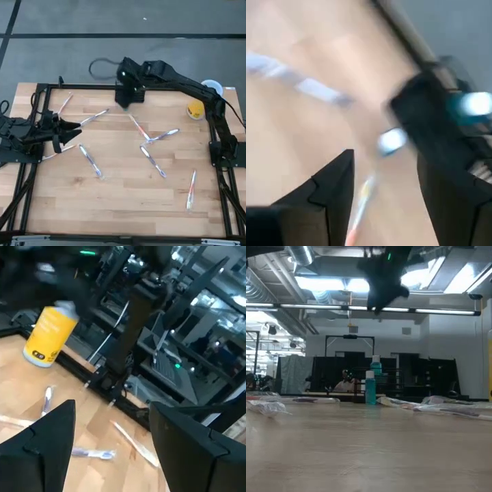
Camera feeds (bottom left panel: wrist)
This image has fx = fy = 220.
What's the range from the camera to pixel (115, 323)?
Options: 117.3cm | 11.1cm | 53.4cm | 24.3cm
117.3cm

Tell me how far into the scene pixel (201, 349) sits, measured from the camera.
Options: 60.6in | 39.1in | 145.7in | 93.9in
145.7in

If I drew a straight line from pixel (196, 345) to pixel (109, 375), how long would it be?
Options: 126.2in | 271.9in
126.2in

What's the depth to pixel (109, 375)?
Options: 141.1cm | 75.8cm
75.8cm

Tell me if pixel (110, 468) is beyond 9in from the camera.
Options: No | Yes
Yes

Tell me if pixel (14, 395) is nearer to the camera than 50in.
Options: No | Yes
Yes

